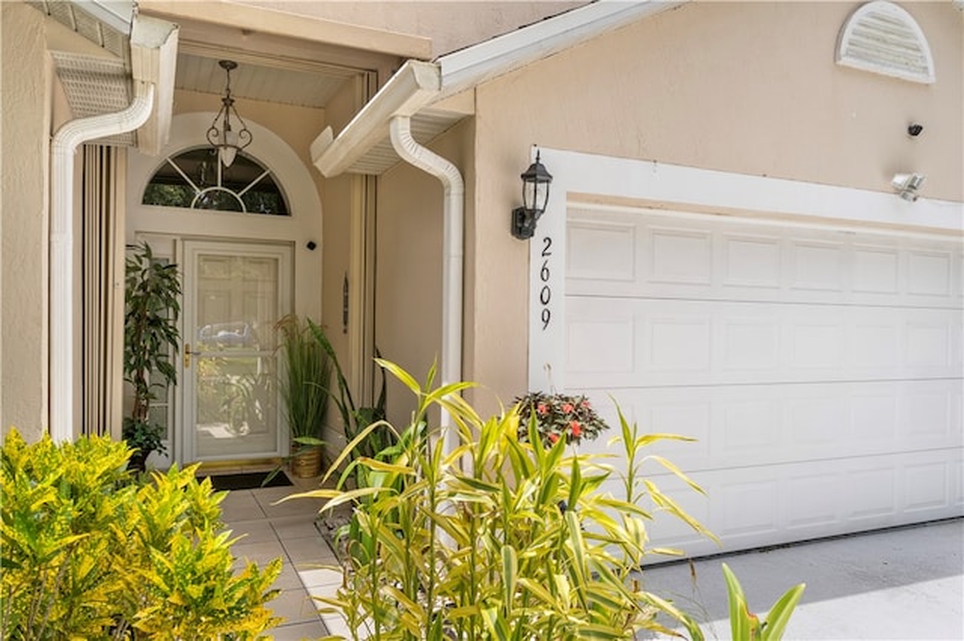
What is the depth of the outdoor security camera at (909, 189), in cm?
517.6
